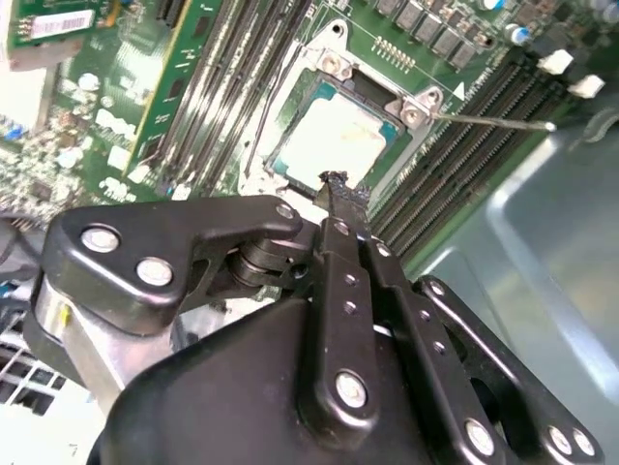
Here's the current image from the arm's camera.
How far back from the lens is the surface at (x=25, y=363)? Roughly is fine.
The surface at (x=25, y=363) sits about 0.24 m away.
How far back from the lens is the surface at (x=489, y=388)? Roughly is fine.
The surface at (x=489, y=388) sits about 0.10 m away.
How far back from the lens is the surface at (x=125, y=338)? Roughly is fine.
The surface at (x=125, y=338) sits about 0.07 m away.
